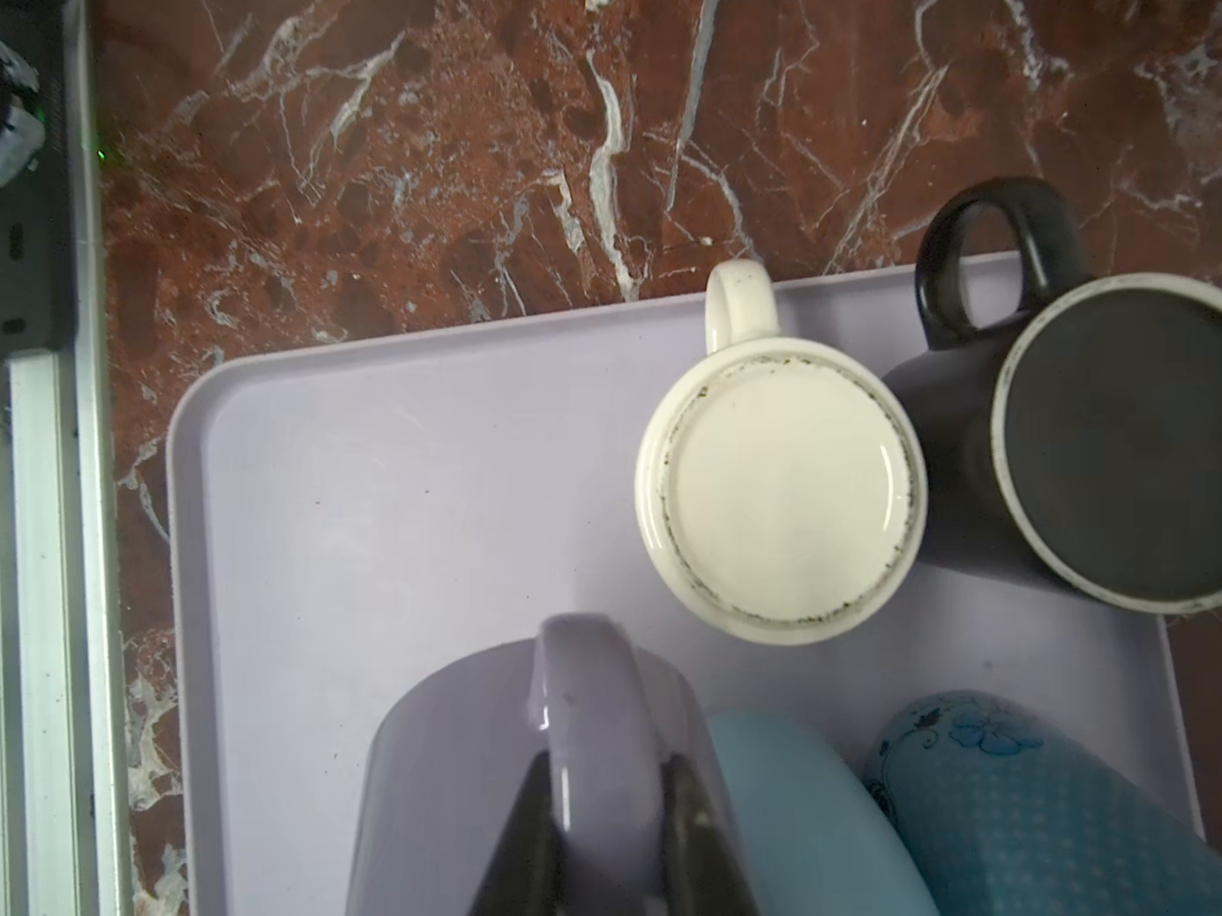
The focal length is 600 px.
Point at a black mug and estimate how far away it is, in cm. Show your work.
Location: (1116, 422)
Edges: (1062, 587), (1145, 274)
Size in the image = √((1145 - 1062)² + (587 - 274)²) = 324 px
Physical size ≈ 7.7 cm
Distance from the camera = focal length · physical size / size in the image = 600 · 7.7 / 324 = 14.3 cm
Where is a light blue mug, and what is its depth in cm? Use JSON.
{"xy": [846, 904], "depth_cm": 14.1}
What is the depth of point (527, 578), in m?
0.246
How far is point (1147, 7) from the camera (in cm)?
25.8
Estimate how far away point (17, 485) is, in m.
0.260
